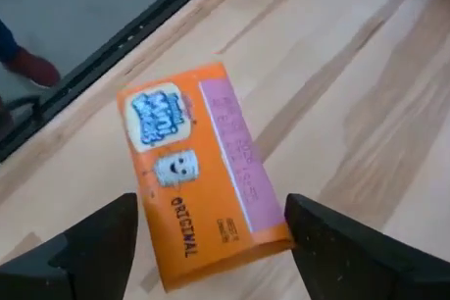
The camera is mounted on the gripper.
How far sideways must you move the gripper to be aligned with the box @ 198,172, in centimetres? left: 0.6 cm
